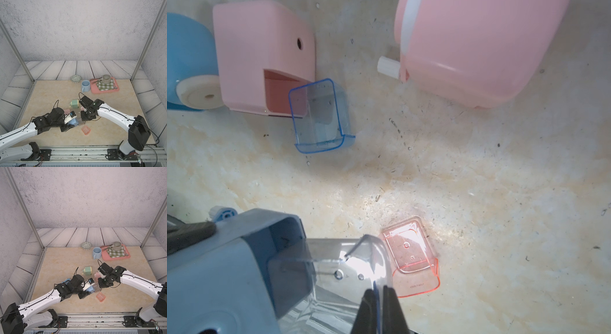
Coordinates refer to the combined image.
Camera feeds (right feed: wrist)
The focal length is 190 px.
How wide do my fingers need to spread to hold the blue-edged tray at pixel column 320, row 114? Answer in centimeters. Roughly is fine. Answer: Approx. 6 cm.
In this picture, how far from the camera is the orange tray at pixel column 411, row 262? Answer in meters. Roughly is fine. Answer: Approx. 0.22 m.
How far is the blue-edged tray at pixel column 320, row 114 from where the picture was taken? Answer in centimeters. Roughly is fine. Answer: Approx. 20 cm.
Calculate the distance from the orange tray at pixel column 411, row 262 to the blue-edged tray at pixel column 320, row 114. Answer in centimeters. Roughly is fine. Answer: Approx. 18 cm.
